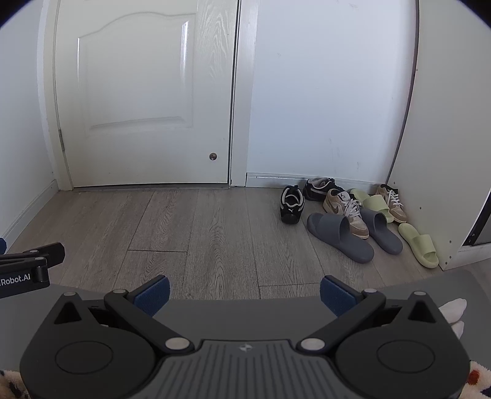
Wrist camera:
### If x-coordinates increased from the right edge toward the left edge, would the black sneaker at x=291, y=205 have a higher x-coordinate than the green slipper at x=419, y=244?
yes

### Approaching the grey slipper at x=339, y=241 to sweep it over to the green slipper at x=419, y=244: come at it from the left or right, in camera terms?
left

